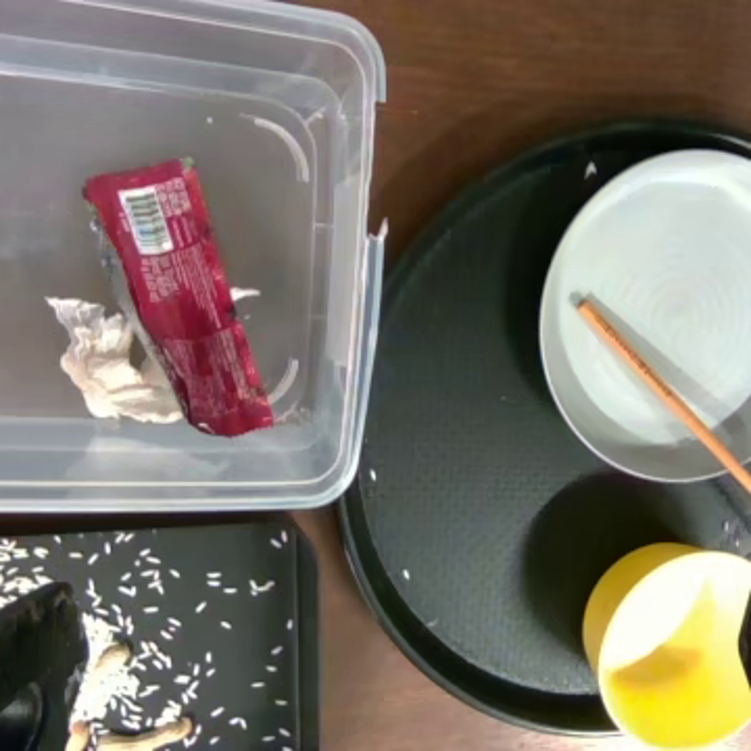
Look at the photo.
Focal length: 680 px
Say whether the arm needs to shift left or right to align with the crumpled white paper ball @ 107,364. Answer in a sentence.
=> To bring the tool in line with the crumpled white paper ball @ 107,364, nudge it left.
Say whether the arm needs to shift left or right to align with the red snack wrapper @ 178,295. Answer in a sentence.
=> To bring the tool in line with the red snack wrapper @ 178,295, nudge it left.
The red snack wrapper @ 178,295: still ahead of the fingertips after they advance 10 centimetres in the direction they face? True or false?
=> true
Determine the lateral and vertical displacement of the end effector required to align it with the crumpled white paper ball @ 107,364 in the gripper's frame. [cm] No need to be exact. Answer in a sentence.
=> The in-plane displacement from the gripper axis to the crumpled white paper ball @ 107,364 amounts to 15 centimetres to the left and 6 centimetres down.
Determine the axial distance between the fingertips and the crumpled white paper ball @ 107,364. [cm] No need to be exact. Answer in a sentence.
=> Along the tool axis, the crumpled white paper ball @ 107,364 sits beyond the tool tip by 21 centimetres.
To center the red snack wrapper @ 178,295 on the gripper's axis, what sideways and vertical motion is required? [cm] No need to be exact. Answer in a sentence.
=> To line the gripper up with the red snack wrapper @ 178,295 in its own frame, it should move 11 centimetres to the left and 3 centimetres down.
